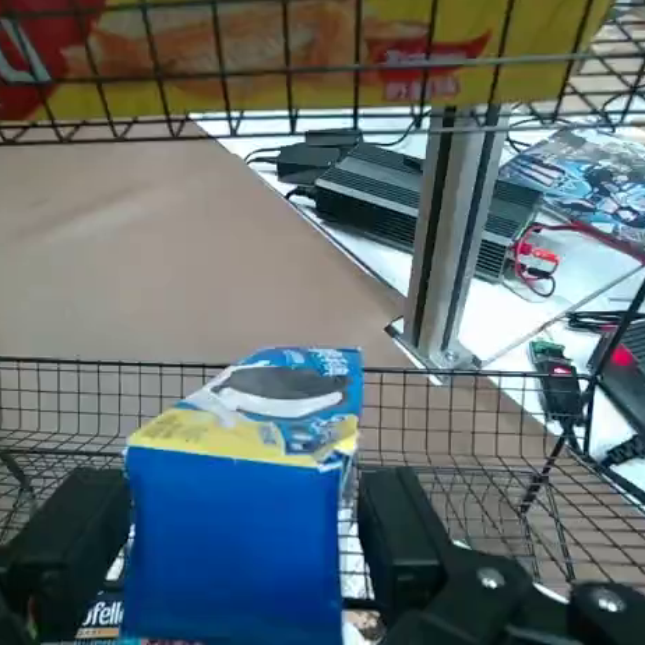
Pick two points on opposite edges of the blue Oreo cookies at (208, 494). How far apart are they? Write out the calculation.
Actual size ≈ 5.2 cm
Opposite edges: (132, 493), (342, 497)
Size in pixels = √((342 − 132)² + (497 − 493)²) = 210 px
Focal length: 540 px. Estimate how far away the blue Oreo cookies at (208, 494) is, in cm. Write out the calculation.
Depth = focal length × actual size / size in pixels = 540 × 5.2 / 210 = 13.4 cm
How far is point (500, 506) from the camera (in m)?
0.405
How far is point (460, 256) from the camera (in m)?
0.440
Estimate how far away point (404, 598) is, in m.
0.102
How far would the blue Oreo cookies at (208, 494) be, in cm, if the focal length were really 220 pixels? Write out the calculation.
Depth = focal length × actual size / size in pixels = 220 × 5.2 / 210 = 5.4 cm
